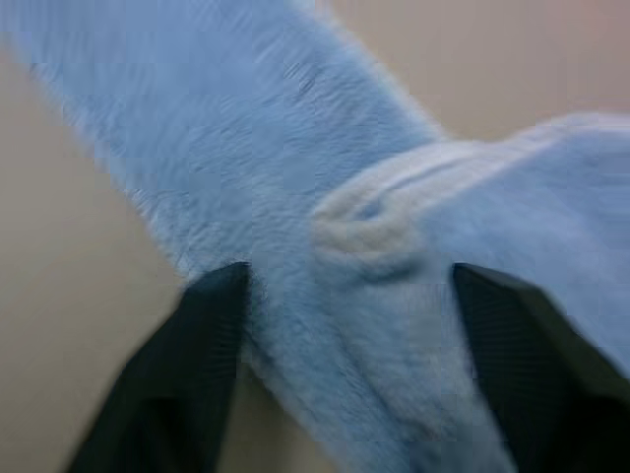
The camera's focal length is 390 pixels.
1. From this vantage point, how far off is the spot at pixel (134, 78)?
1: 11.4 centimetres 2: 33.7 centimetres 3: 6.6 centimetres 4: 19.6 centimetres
1: 11.4 centimetres
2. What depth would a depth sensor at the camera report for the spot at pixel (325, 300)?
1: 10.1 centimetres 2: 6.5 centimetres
1: 10.1 centimetres
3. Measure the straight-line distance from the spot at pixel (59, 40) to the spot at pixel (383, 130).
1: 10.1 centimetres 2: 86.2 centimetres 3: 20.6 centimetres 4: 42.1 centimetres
1: 10.1 centimetres
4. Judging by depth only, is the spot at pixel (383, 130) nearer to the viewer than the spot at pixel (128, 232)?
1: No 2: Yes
1: No
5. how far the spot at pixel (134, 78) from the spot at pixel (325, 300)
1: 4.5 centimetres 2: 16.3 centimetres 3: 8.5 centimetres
3: 8.5 centimetres
